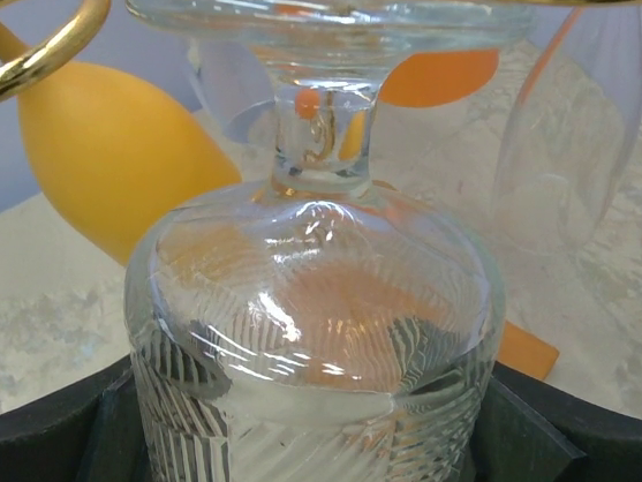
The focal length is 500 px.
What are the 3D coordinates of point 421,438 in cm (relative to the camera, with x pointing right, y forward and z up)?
(1.5, 7.4, -2.9)

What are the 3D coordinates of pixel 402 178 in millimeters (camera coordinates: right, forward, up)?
(79, 484, 61)

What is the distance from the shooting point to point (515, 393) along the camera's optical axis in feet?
0.292

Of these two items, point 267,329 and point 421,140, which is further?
point 421,140

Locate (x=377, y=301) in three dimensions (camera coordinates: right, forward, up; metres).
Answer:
(0.008, 0.072, -0.009)

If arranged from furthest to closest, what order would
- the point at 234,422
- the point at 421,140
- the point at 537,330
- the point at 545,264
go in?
the point at 421,140
the point at 545,264
the point at 537,330
the point at 234,422

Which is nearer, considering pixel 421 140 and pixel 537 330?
pixel 537 330

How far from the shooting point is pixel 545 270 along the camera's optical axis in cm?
40.2

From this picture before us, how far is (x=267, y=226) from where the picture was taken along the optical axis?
8.1 cm

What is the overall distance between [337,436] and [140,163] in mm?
173

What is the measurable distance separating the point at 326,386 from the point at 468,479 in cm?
5.0

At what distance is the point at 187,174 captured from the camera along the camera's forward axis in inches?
8.96

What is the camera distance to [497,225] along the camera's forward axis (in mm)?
434

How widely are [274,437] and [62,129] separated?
173 mm

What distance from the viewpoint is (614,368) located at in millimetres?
351

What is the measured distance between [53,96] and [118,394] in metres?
0.146

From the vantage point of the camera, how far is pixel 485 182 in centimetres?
46.1

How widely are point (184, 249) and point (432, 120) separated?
0.476 meters

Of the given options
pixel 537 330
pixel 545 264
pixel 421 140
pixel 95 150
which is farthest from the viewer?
pixel 421 140

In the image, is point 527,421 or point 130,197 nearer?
point 527,421

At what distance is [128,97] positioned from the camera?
206 mm

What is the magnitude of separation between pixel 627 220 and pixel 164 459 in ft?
1.433

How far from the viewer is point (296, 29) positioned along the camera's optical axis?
71 mm
